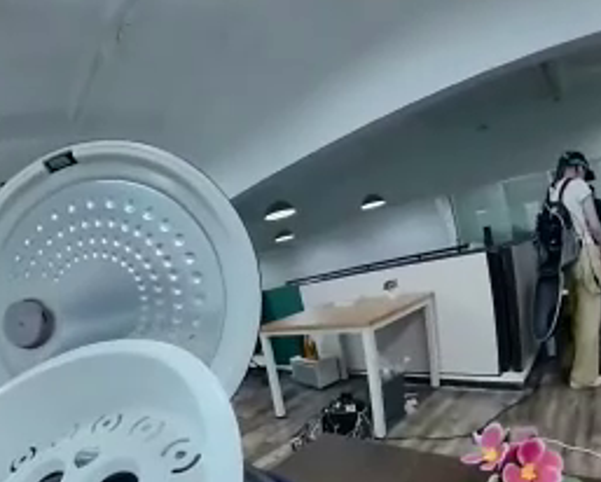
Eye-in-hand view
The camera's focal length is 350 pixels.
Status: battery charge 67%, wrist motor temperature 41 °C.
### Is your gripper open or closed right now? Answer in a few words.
Can't tell from this view

### Which one is deeper in the image, the spot at x=111, y=132 or the spot at pixel x=68, y=459?
the spot at x=111, y=132

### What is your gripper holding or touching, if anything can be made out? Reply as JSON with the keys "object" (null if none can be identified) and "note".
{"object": null, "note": "no grasp or contact can be made out in this view"}

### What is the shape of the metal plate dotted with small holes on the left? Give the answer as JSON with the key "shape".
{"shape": "round"}

### What depth would a depth sensor at the camera report for the spot at x=370, y=279? No need to be exact.
around 2.9 meters

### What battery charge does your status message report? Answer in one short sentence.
The battery charge is 67%.

